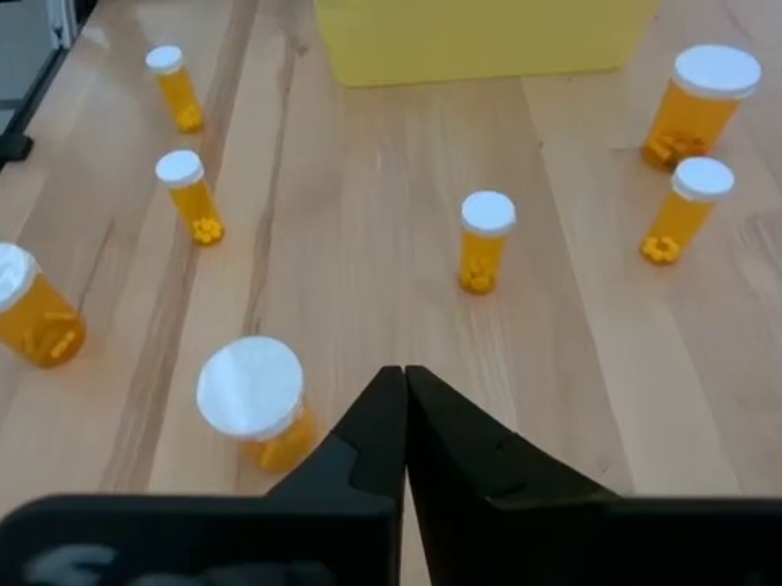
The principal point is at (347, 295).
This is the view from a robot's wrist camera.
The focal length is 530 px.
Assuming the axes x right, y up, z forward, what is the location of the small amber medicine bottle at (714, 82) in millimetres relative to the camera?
206, 120, 295
